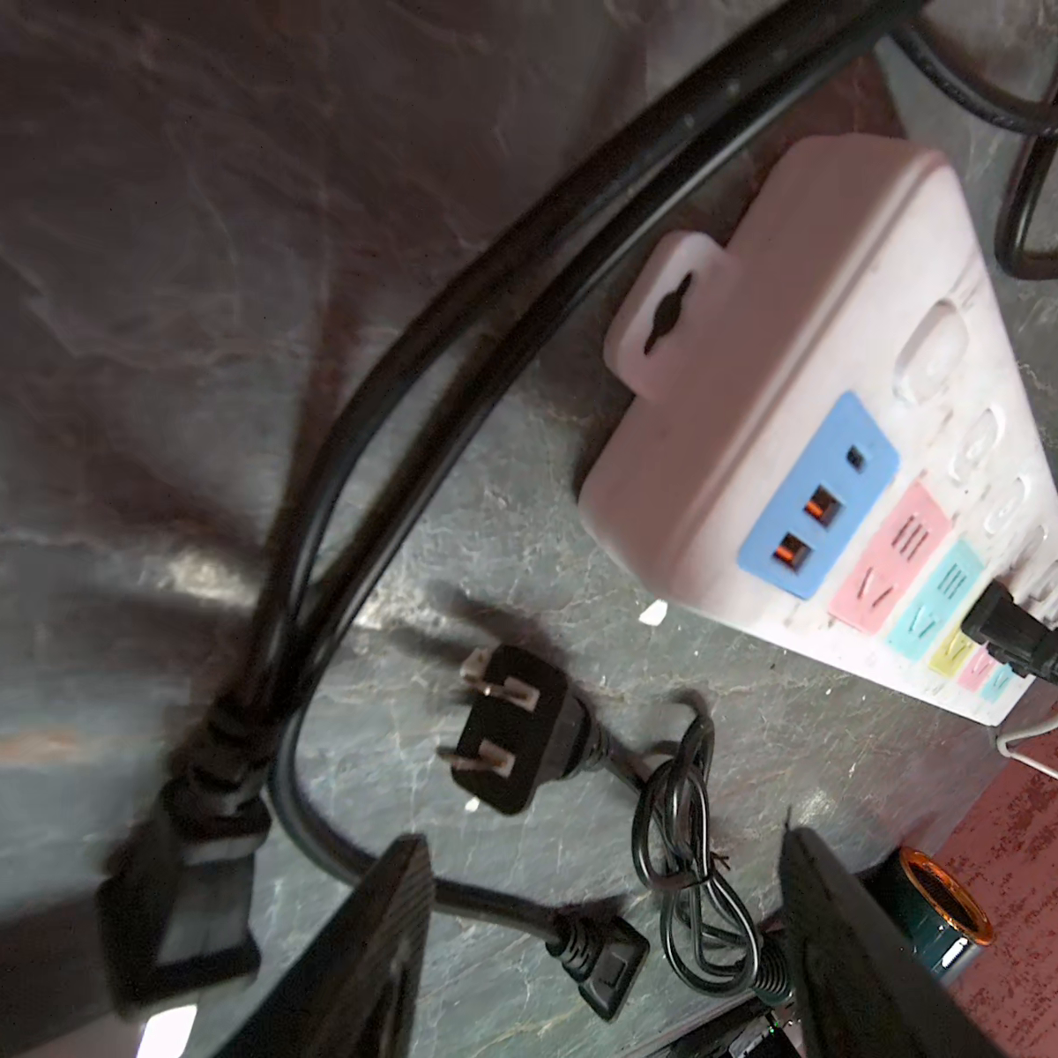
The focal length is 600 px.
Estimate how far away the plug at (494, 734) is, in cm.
11.5
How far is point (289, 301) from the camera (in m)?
0.077
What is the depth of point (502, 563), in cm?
11.7
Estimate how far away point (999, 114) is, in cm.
11.8
